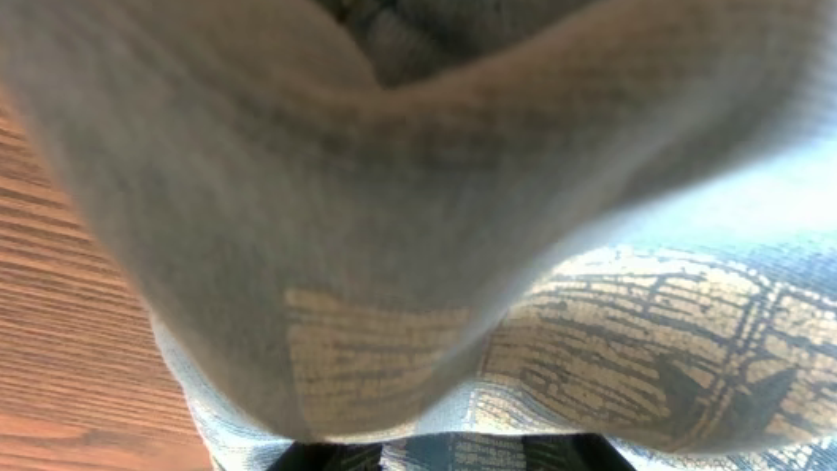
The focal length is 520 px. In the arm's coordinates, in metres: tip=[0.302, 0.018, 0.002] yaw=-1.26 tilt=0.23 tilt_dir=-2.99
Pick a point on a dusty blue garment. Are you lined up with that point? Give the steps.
Dusty blue garment: pixel (508, 186)
Where the gripper would land: (453, 407)
Gap right in the image ≈ 0.008 m
Gap up in the image ≈ 0.047 m
Image right, in the arm's axes = (cos(yaw), sin(yaw)) = (cos(-1.26), sin(-1.26)) = (0.306, -0.952)
Image up, in the arm's axes = (-sin(yaw), cos(yaw)) = (0.952, 0.306)
Move = gap right × image right + gap up × image up = 0.008 × (0.306, -0.952) + 0.047 × (0.952, 0.306) = (0.047, 0.007) m
Target = tip + move = (0.302, 0.018) + (0.047, 0.007) = (0.349, 0.025) m
Length of the move = √(0.047² + 0.007²) = 0.048 m
Lined up (within 0.02 m)? 0.048 ≥ 0.02, so no
